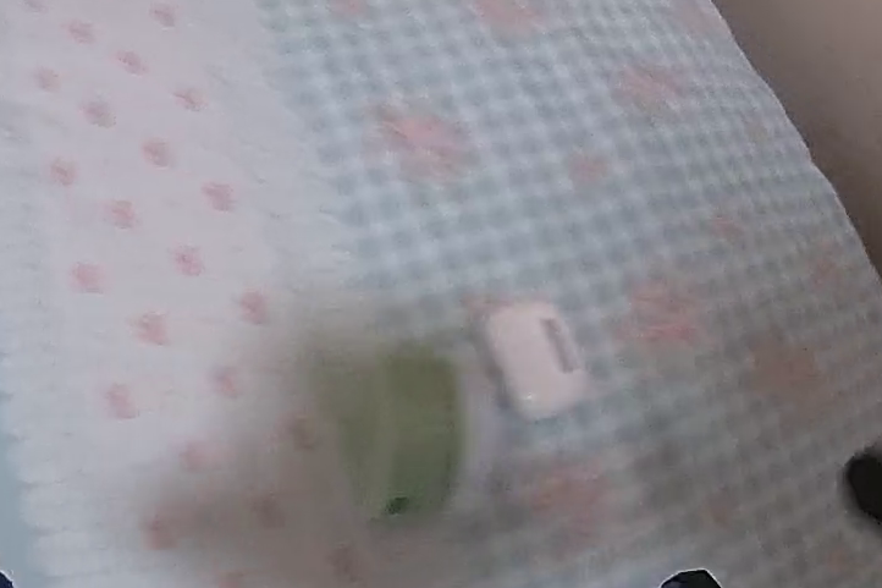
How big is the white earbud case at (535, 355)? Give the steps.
Actual size ~ 4.8 cm
Opposite edges: (512, 303), (561, 411)
Apparent size = sqrt((561 - 512)**2 + (411 - 303)**2) = 119 px
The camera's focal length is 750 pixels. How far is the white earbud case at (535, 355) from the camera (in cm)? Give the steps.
Depth = focal length * actual size / apparent size = 750 * 4.8 / 119 = 30.3 cm
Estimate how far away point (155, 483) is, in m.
0.263
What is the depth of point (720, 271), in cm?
32.3
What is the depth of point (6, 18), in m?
0.312
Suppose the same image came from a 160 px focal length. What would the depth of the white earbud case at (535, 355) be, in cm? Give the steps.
Depth = focal length * actual size / apparent size = 160 * 4.8 / 119 = 6.5 cm
